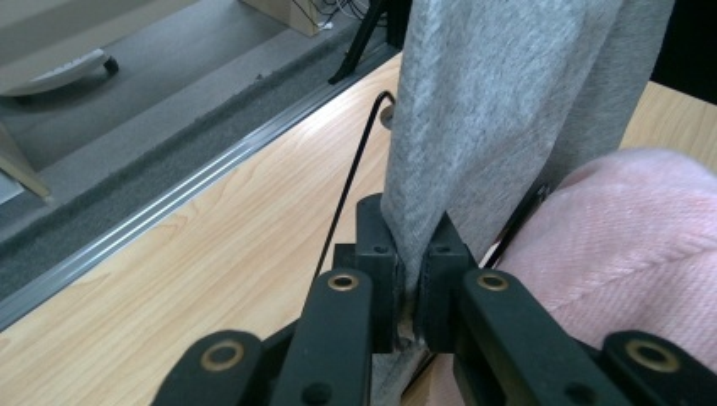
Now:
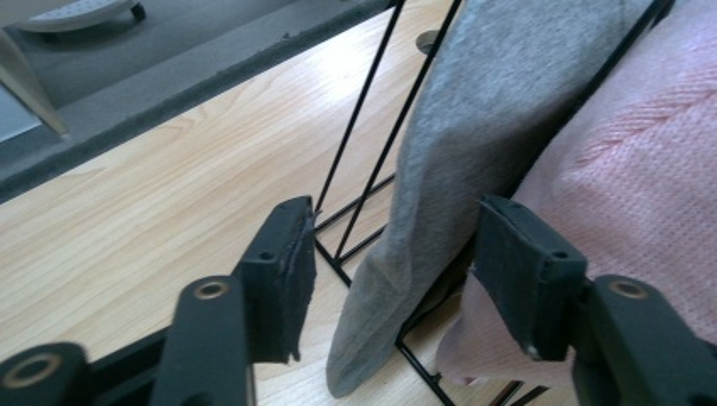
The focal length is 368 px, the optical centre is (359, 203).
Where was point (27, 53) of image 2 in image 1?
[3, 118]
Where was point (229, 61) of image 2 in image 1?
[205, 107]
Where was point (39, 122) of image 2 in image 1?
[22, 189]
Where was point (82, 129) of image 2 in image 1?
[65, 190]
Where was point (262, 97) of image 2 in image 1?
[247, 187]
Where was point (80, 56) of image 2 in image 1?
[56, 115]
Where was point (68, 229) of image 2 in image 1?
[84, 338]
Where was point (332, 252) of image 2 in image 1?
hidden
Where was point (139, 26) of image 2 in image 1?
[113, 79]
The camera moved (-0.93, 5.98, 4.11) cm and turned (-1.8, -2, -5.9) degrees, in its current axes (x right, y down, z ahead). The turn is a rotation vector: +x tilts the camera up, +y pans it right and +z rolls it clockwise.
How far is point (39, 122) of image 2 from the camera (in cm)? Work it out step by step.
In image 1: (22, 189)
Lens distortion: small
With the camera's turn undone = (22, 189) rotated by (1.8, 2, 5.9) degrees = (48, 145)
Disparity in y = 145 - 122 = 23 px
Pixels from centre = 145 - 203 = -58 px
Depth = (focal length × move down - pixels from centre × move ahead) / disparity = (368 × 5.98 - (-58) × 4.11) / 23 = (2200.64 - (-238.38)) / 23 = 2439.02 / 23 = 106.0 cm
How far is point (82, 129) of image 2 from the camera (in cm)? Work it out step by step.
In image 1: (65, 190)
Lens distortion: small
With the camera's turn undone = (65, 190) rotated by (1.8, 2, 5.9) degrees = (88, 150)
Disparity in y = 150 - 129 = 21 px
Pixels from centre = 150 - 203 = -53 px
Depth = (focal length × move down - pixels from centre × move ahead) / disparity = (368 × 5.98 - (-53) × 4.11) / 21 = (2200.64 - (-217.83)) / 21 = 2418.47 / 21 = 115.2 cm
